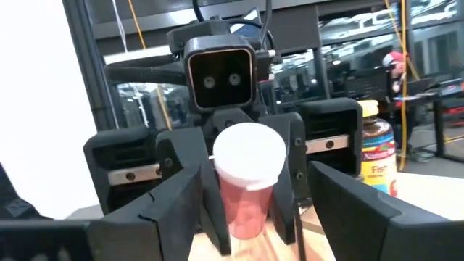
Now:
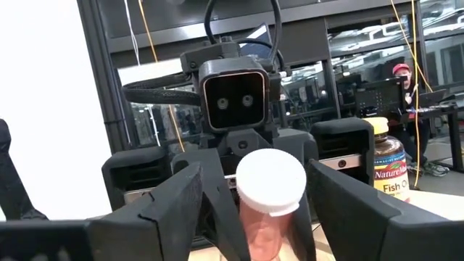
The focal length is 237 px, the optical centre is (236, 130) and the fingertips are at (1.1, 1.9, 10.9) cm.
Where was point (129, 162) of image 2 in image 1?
[112, 140]
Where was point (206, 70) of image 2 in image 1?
[191, 46]
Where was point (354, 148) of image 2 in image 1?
[342, 129]
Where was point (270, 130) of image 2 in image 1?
[257, 110]
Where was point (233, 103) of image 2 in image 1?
[220, 82]
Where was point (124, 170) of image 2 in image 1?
[108, 150]
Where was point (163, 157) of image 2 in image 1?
[148, 137]
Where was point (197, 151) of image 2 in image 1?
[181, 130]
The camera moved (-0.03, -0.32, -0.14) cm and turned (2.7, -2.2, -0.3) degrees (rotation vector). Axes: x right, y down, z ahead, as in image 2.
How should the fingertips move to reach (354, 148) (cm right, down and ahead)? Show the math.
Same point in image 1: (342, 129)
Lens distortion: small
Without the rotation = (342, 129) rotated by (-2.7, 2.2, 0.3) degrees = (353, 141)
Shift in y = 141 − 148 = -7 px, too small to triangulate
Estimated depth ≈ 16.3 cm
Right of the camera = (x − centre x) × depth ÷ focal length = (354 − 236) × 16.3 ÷ 237 = 8.1 cm
Down from the camera = (y − centre y) × depth ÷ focal length = (148 − 130) × 16.3 ÷ 237 = 1.2 cm
From the fingertips = (right, down, depth) − fingertips = (8.1, 1.2, 16.3) − (1.1, 1.9, 10.9) = (7.0, -0.7, 5.4) cm
Between the fingers? no
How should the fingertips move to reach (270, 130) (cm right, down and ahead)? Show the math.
Same point in image 1: (257, 110)
Lens distortion: small
Without the rotation = (257, 110) rotated by (-2.7, 2.2, 0.3) degrees = (266, 121)
Shift in y = 121 − 130 = -9 px, too small to triangulate
Estimated depth ≈ 17.0 cm
Right of the camera = (x − centre x) × depth ÷ focal length = (270 − 236) × 17.0 ÷ 237 = 2.4 cm
Down from the camera = (y − centre y) × depth ÷ focal length = (130 − 130) × 17.0 ÷ 237 = 0.0 cm
From the fingertips = (right, down, depth) − fingertips = (2.4, 0.0, 17.0) − (1.1, 1.9, 10.9) = (1.3, -1.9, 6.1) cm
Between the fingers? no
